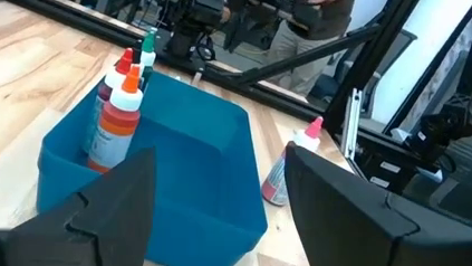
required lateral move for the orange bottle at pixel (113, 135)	Left.
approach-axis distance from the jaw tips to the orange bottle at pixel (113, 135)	8.0in.
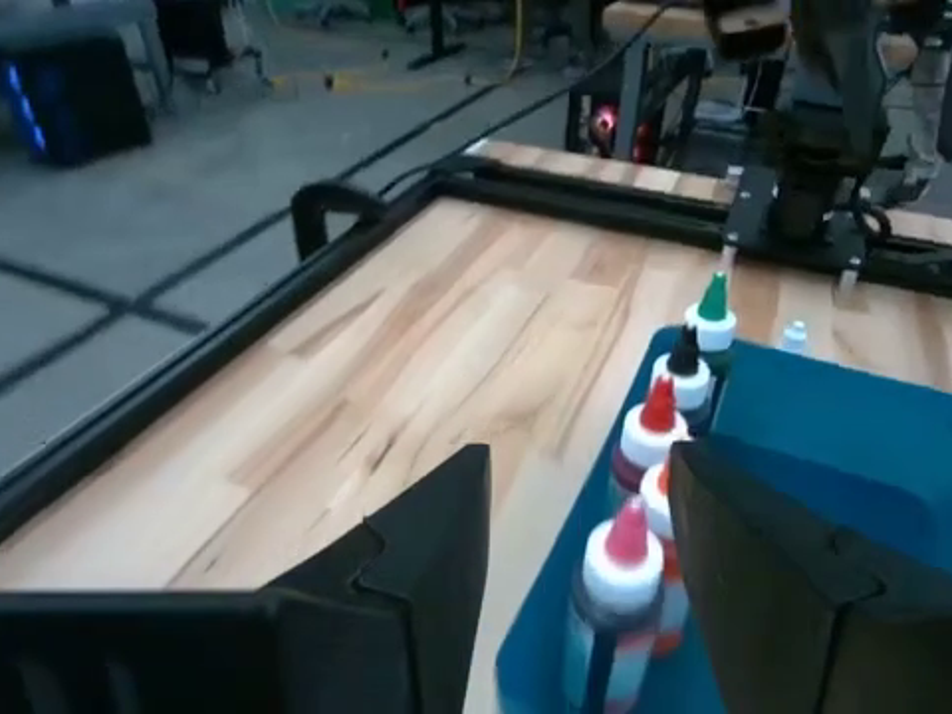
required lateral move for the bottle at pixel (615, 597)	Right.
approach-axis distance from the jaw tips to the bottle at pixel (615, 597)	3.2in.
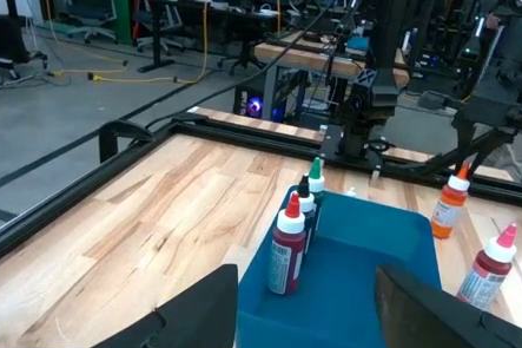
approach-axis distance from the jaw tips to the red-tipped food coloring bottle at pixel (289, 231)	10.3in.
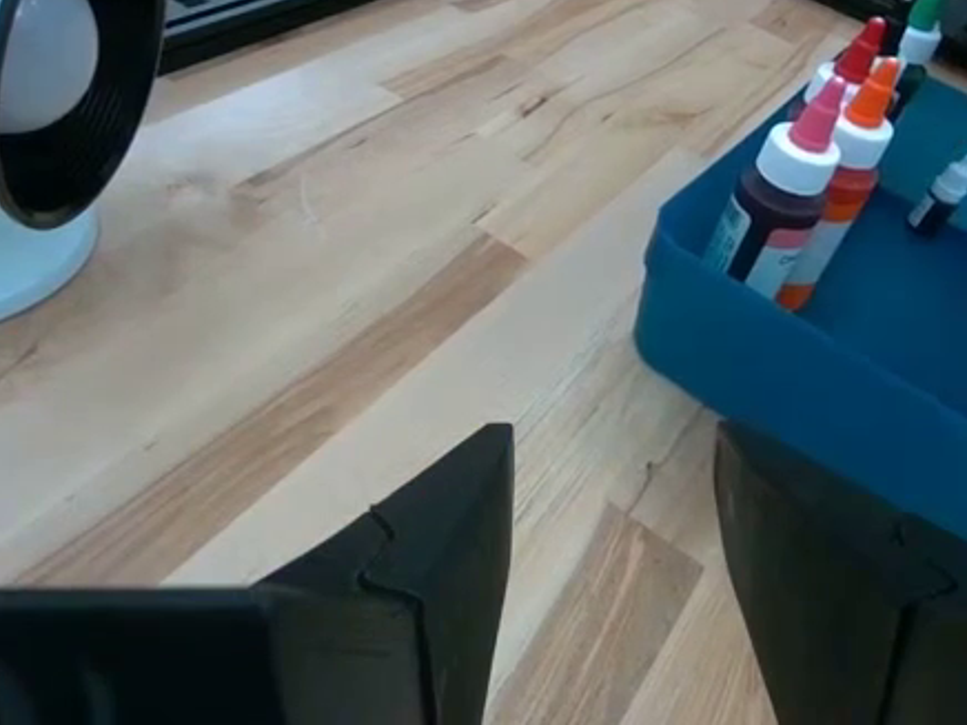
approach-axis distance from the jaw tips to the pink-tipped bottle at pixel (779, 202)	6.6in.
